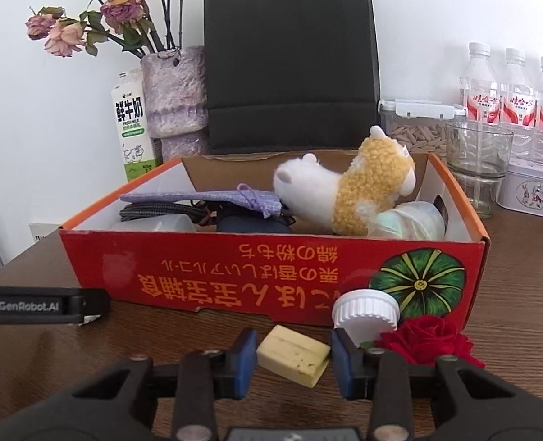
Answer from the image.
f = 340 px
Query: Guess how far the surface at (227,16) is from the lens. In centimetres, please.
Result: 43.6
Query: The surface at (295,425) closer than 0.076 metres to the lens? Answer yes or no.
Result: no
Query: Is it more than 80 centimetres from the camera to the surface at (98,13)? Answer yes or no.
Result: no
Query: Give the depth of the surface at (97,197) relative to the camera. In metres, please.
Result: 0.845
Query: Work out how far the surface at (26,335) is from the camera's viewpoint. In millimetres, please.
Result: 233
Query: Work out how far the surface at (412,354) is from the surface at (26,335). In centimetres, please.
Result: 31.3
